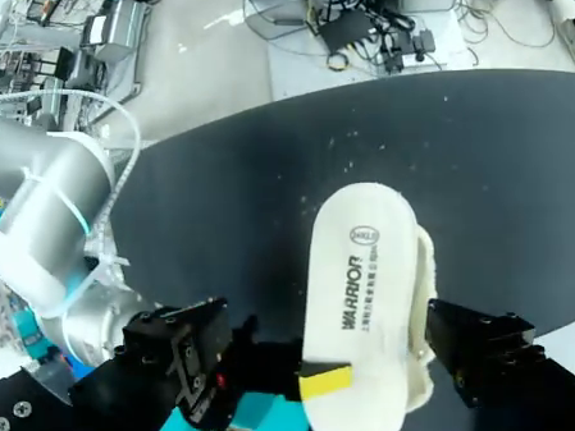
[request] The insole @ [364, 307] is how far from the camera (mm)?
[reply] Roughly 161mm.
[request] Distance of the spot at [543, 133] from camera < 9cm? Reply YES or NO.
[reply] NO
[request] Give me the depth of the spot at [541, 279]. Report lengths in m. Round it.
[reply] The camera is 0.24m from the spot at [541, 279].
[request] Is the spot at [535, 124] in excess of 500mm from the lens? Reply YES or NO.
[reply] NO
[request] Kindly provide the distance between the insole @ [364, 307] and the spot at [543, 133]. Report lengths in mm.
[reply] That's roughly 323mm.
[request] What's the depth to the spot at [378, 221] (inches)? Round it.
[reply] 6in.
